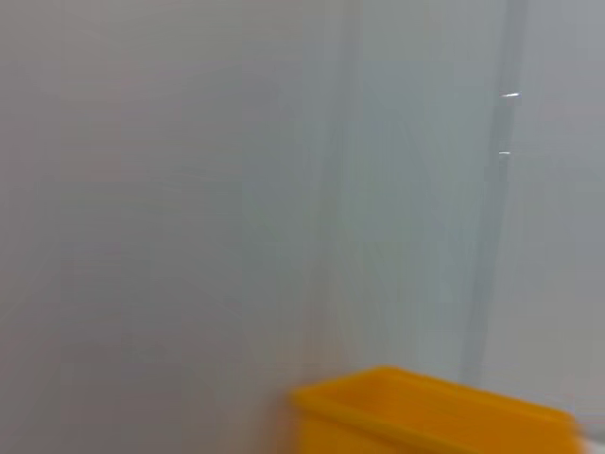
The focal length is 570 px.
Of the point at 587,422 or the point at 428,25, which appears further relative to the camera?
the point at 587,422

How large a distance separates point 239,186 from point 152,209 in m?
0.079

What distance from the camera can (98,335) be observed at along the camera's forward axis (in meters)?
0.360

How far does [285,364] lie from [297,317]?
0.138 ft

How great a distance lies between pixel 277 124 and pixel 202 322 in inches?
6.52

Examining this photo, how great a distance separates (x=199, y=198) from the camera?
40.7cm

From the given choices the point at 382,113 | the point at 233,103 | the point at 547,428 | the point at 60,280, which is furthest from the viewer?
the point at 382,113

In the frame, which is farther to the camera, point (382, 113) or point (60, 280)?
point (382, 113)

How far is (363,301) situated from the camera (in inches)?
23.16

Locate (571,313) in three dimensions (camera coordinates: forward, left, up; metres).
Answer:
(0.775, -0.366, -0.112)

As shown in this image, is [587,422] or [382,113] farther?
[587,422]

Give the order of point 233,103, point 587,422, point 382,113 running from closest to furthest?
point 233,103 < point 382,113 < point 587,422

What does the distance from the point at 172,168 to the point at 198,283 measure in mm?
86

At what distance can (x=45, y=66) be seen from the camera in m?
0.313

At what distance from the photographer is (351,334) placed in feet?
1.896

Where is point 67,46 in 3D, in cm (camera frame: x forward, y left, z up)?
(32.1, 12.6, 10.1)

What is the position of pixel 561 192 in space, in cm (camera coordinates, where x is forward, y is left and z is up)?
(78.1, -35.7, 5.0)

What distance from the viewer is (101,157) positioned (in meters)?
0.346

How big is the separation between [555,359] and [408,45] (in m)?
0.471

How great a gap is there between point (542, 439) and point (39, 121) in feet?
1.458

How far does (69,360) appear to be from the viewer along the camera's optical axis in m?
0.347

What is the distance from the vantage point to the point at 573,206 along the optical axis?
77.4cm

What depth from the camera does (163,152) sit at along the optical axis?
0.379 m
